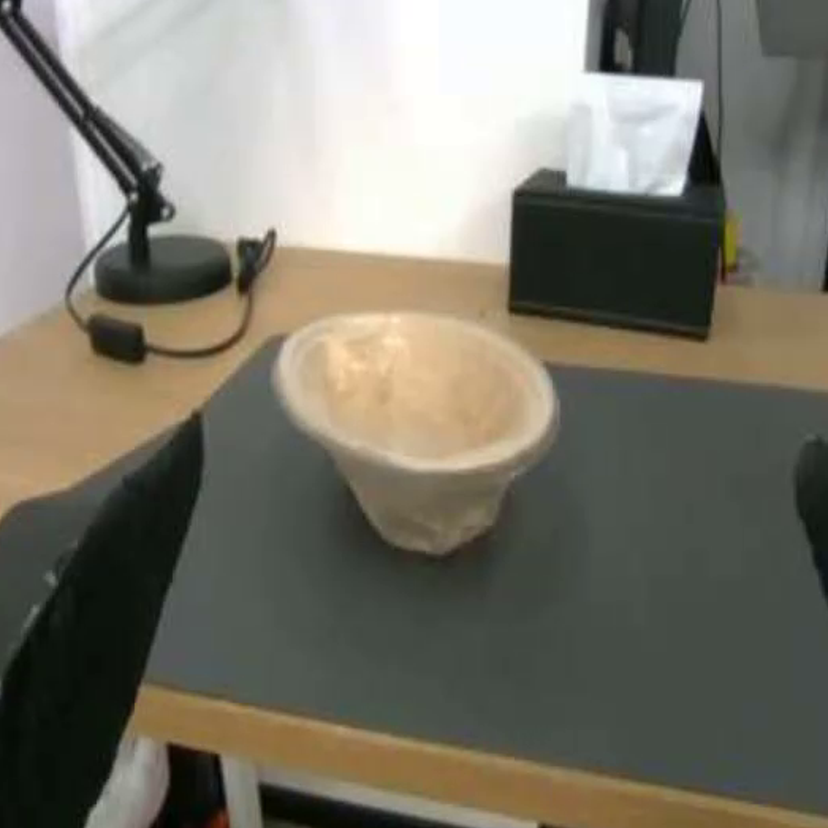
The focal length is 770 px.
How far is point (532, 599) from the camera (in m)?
0.422
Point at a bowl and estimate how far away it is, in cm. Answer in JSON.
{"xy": [431, 409], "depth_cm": 52.1}
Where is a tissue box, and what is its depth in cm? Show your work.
Pixel: (599, 258)
Edges: (511, 244), (720, 262)
Size in the image = √((720 - 511)² + (262 - 244)²) = 210 px
Real size ≈ 19.6 cm
Depth = focal length × real size / size in the image = 770 × 19.6 / 210 = 71.9 cm
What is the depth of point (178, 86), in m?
0.960
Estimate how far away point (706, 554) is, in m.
0.453
